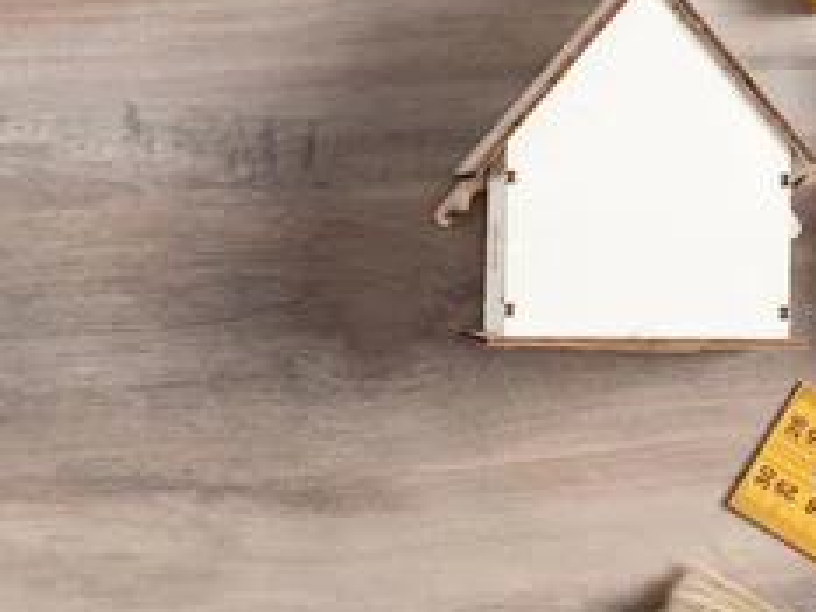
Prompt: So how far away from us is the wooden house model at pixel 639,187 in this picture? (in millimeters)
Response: 935

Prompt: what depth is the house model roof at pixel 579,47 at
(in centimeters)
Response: 92.4

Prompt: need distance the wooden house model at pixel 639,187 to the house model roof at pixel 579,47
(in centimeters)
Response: 4.8

